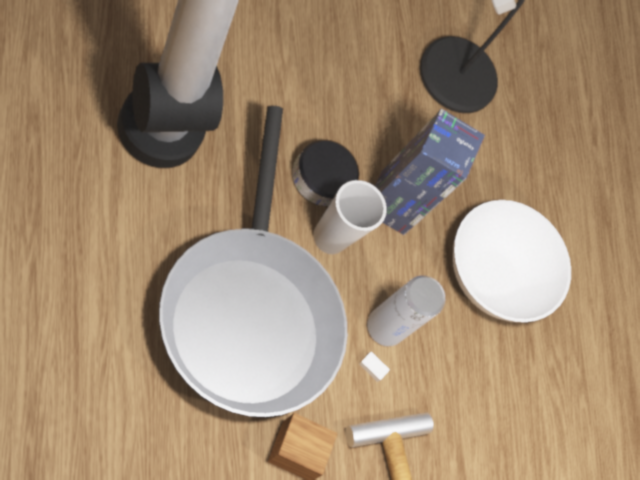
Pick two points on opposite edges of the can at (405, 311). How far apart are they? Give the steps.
Physical size ≈ 5.2 cm
Endpoints: (393, 294), (418, 327)
Apparent size = √((418 - 393)² + (327 - 294)²) = 41 px
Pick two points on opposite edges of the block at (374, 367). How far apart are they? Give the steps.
Physical size ≈ 3.3 cm
Endpoints: (365, 357), (383, 376)
Apparent size = √((383 - 365)² + (376 - 357)²) = 26 px
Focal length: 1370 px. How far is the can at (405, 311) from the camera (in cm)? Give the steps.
Depth = focal length × physical size / apparent size = 1370 × 5.2 / 41 = 173.8 cm
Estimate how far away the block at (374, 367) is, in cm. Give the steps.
Depth = focal length × physical size / apparent size = 1370 × 3.3 / 26 = 173.9 cm
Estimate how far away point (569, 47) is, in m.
2.067
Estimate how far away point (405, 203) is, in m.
1.781
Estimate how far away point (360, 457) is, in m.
1.712
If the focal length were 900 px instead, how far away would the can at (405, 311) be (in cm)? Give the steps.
Depth = focal length × physical size / apparent size = 900 × 5.2 / 41 = 114.1 cm
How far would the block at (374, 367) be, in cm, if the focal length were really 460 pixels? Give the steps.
Depth = focal length × physical size / apparent size = 460 × 3.3 / 26 = 58.4 cm
